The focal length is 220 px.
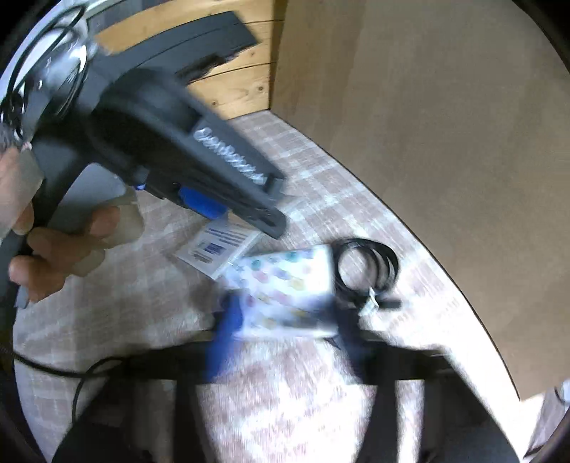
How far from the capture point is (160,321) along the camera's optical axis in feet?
0.504

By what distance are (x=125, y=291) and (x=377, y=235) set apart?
0.824 ft

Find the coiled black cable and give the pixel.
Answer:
(367, 271)

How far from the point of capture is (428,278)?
16.3 cm

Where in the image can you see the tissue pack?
[289, 289]

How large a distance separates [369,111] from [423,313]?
0.615 ft

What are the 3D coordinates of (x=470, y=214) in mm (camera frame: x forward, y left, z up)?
(122, -141, 16)

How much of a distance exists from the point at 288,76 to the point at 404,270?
0.291 m

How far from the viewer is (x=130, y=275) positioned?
0.588 ft

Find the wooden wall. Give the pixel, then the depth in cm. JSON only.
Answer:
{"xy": [445, 142], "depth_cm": 11.9}

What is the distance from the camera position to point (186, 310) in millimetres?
159

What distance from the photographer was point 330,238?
194mm

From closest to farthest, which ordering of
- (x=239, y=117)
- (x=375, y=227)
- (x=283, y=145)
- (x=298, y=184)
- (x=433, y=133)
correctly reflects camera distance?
(x=433, y=133), (x=375, y=227), (x=298, y=184), (x=283, y=145), (x=239, y=117)

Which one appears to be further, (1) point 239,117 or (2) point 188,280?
(1) point 239,117

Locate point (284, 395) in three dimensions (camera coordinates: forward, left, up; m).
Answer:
(0.119, 0.001, -0.107)

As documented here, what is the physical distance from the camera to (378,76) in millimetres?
139

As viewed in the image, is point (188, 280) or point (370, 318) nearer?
point (370, 318)

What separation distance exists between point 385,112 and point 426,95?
0.157 ft

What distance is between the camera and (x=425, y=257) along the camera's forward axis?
0.575 ft

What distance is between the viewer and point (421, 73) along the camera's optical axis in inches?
4.10
